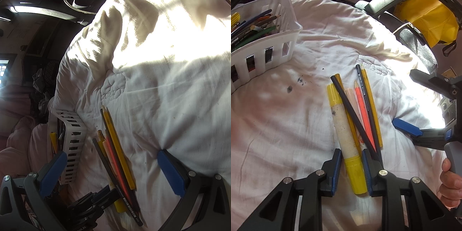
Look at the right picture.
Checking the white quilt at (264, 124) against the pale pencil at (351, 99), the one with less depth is the white quilt.
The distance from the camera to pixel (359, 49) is 7.2 inches.
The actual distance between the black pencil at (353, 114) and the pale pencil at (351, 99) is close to 0.9 inches.
